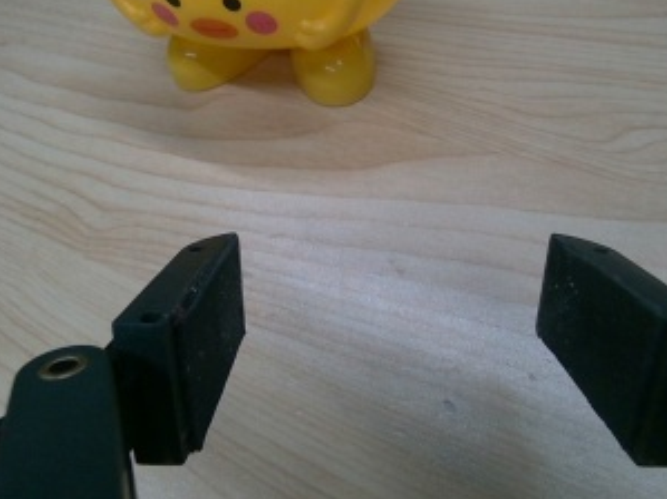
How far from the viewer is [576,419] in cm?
11.7

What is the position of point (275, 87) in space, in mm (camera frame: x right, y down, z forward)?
(-23, -66, 198)

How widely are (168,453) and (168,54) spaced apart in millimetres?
174

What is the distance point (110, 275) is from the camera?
0.161m

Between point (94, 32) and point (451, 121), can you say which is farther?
point (94, 32)

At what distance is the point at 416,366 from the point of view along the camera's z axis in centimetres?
13.0

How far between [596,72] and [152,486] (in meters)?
0.199

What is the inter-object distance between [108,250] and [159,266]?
0.070 feet

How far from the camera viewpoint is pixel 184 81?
0.661ft

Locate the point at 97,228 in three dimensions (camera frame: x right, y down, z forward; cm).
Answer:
(-8.3, -0.7, 17.2)

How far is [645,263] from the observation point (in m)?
0.135

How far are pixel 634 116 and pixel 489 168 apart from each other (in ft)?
0.182

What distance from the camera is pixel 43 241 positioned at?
0.567 feet

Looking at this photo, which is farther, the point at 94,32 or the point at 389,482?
the point at 94,32

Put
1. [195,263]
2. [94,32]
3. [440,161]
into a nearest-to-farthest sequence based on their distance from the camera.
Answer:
[195,263] → [440,161] → [94,32]

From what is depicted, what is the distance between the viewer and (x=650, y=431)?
0.232ft

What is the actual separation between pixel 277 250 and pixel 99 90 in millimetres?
125

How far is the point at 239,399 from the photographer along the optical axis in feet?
0.434

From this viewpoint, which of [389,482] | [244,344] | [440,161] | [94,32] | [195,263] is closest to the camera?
[195,263]

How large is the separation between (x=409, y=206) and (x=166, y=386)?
0.345ft

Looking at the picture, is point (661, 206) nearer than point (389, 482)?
No

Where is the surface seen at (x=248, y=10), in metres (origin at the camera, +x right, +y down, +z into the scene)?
(-0.026, -0.073, 0.149)

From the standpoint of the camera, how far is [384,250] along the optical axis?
15.0 cm
